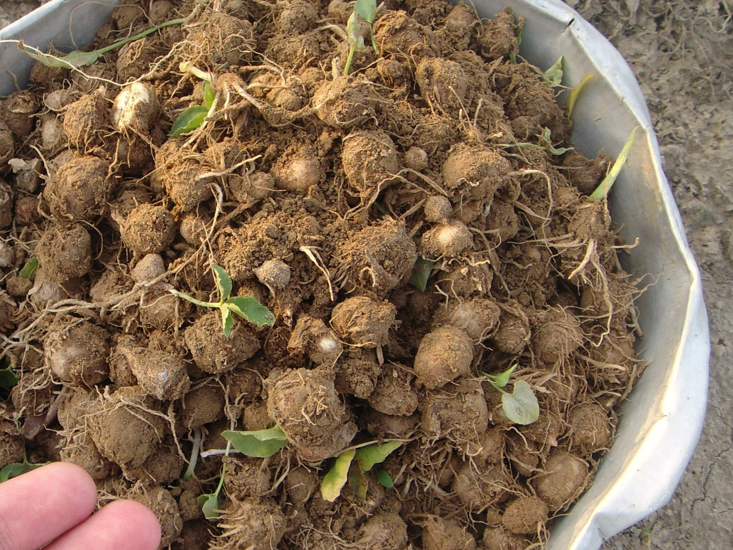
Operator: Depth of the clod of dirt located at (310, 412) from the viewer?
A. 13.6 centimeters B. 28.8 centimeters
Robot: B
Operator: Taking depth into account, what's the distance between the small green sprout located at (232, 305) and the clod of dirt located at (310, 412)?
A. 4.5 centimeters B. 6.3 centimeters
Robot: A
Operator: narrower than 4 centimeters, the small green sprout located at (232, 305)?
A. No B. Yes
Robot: B
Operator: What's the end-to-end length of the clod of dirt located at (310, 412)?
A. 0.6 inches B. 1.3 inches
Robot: B
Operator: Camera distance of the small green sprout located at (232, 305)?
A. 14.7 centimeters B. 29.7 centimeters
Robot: B
